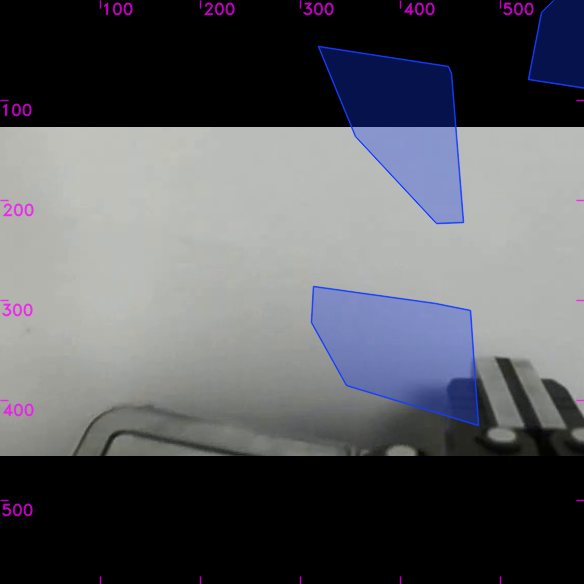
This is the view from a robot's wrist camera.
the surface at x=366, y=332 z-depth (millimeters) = 208
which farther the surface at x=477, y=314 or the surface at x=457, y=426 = surface at x=477, y=314
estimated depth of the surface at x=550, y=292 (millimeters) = 192
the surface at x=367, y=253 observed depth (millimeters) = 194
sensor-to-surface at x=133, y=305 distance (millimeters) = 215
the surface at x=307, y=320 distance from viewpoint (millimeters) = 209
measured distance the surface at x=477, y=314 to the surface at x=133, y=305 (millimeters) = 102
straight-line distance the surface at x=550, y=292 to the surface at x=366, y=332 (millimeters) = 55
